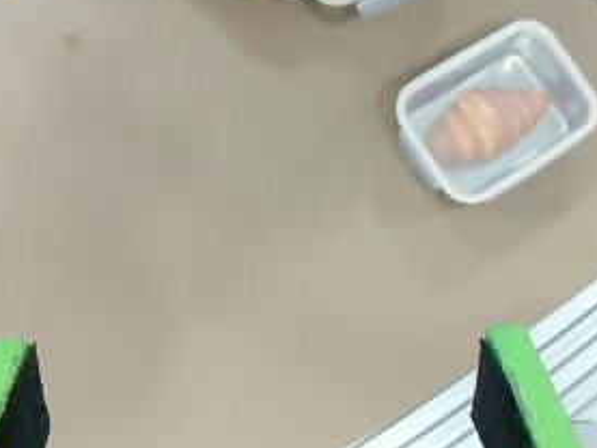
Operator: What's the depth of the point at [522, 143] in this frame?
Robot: 31.0 inches
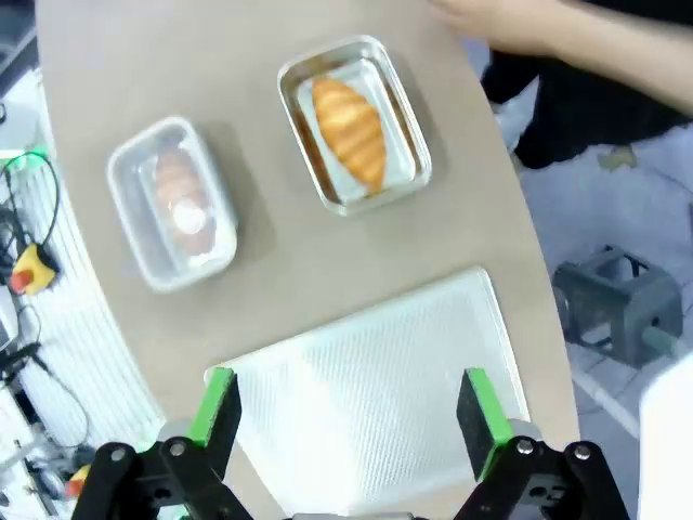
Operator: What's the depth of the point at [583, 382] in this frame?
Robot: 41.1 inches
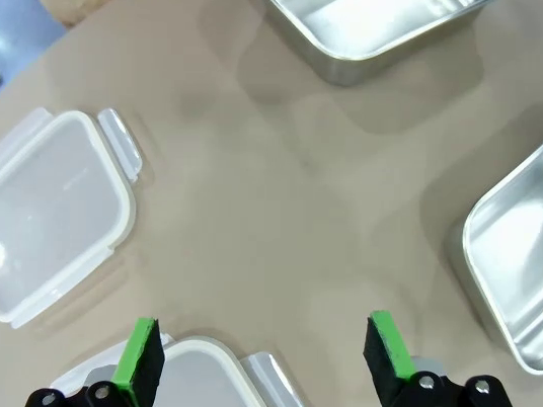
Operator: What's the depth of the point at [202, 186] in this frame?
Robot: 10.4 inches
